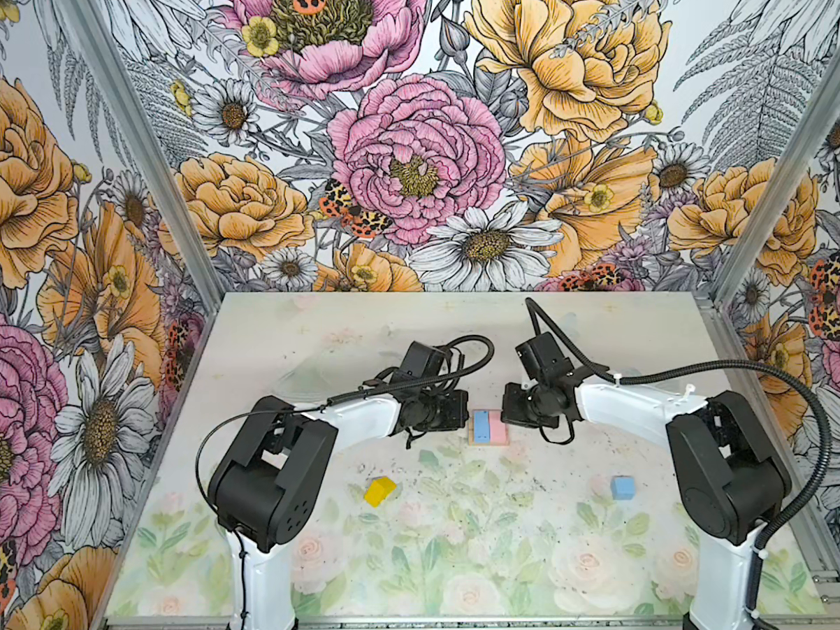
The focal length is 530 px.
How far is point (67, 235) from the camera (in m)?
0.78
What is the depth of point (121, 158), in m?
0.91
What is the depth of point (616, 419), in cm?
66.8
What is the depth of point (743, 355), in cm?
119.8
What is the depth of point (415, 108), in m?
0.93
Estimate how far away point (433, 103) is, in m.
0.93
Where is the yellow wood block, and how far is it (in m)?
(382, 487), 0.919 m
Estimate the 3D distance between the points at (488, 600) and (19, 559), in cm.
64.3
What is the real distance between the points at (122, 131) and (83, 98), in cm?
9.0
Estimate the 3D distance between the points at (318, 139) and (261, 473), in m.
0.67
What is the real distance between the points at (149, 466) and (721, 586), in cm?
95.7
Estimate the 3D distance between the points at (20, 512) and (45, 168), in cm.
46.7
